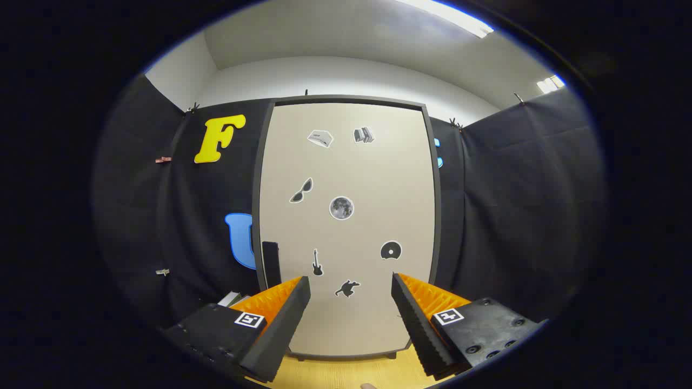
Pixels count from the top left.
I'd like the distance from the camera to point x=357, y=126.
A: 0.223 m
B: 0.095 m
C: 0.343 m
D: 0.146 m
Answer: C
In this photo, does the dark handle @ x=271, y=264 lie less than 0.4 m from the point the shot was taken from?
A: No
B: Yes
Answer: B
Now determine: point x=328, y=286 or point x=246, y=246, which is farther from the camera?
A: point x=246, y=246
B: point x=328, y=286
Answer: A
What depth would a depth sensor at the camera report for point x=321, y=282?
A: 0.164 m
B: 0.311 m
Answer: B
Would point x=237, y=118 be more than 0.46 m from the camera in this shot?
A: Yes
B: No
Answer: A
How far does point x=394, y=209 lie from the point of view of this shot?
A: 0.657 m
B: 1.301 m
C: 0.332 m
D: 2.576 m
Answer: C
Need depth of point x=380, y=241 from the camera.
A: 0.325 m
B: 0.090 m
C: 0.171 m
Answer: A
